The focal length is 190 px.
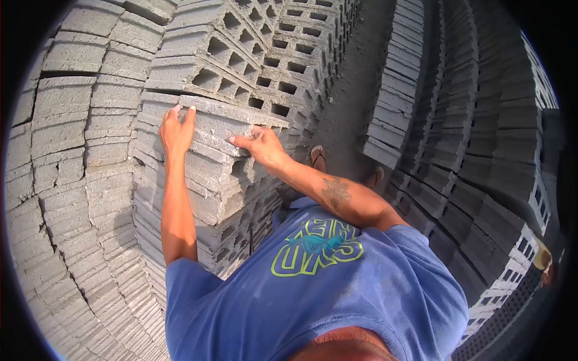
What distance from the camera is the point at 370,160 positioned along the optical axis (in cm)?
123.2

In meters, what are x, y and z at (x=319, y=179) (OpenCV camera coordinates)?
(0.058, -0.002, 0.347)

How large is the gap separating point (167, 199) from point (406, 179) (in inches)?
44.65

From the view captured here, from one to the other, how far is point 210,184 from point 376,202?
349mm

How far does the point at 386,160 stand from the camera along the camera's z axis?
83.8 centimetres

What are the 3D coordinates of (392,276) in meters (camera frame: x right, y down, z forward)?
(0.112, 0.102, 0.159)

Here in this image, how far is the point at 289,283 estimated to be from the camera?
0.594 ft

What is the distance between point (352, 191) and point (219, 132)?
0.304 metres

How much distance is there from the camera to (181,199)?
330 mm

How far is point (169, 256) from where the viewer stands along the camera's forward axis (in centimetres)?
29.2

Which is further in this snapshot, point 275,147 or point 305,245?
point 275,147

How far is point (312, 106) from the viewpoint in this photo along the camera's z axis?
0.874 m

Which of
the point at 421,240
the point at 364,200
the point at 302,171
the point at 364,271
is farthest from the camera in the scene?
the point at 302,171

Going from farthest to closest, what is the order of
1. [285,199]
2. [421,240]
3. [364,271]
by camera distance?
[285,199]
[421,240]
[364,271]

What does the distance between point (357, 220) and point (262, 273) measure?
20.8 centimetres

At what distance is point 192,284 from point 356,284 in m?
0.238

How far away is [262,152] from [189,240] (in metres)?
0.236

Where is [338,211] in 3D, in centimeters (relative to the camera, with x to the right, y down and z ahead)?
(9.7, 6.0, 34.9)

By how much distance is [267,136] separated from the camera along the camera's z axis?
363 mm

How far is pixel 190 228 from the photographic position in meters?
0.339

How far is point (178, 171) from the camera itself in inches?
12.88

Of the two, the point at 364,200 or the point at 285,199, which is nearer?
the point at 364,200
